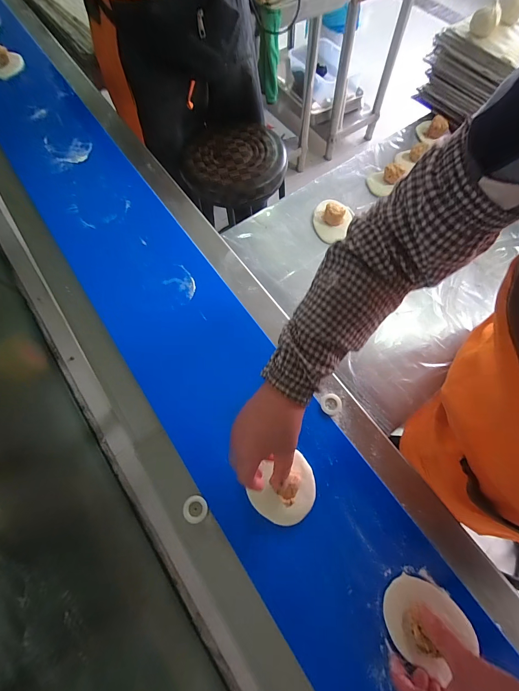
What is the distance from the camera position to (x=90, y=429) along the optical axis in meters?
0.86

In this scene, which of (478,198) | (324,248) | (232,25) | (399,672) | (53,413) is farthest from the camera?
(53,413)

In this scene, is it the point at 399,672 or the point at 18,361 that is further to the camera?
the point at 18,361

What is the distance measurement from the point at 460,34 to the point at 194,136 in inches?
27.38

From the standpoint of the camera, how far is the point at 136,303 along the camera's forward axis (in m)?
0.51

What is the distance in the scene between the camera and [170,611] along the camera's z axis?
2.280 ft

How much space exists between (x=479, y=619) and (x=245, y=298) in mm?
508

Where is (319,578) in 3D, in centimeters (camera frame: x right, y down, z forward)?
(7.3, 27.7, 35.5)

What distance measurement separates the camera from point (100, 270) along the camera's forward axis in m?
0.53

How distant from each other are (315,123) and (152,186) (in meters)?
1.43

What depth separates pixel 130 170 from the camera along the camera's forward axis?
0.63 meters

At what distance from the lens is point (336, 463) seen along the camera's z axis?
0.40 m

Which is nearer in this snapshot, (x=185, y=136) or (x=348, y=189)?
(x=348, y=189)

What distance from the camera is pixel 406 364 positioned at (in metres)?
0.48

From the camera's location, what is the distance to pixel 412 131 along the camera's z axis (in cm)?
70.2

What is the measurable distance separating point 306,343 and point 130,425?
0.974ft

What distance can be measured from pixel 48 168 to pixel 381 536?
0.89 m

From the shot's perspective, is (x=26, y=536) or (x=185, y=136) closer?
(x=26, y=536)

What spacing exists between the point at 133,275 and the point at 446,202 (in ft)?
1.56

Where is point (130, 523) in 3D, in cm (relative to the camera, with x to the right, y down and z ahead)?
(-32.0, 44.9, 77.8)

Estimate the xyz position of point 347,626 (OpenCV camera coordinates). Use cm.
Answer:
(10.1, 31.8, 33.7)

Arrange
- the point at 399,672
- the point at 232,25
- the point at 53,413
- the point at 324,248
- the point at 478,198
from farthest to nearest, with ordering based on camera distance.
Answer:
the point at 53,413
the point at 232,25
the point at 324,248
the point at 399,672
the point at 478,198

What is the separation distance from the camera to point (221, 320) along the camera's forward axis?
493mm
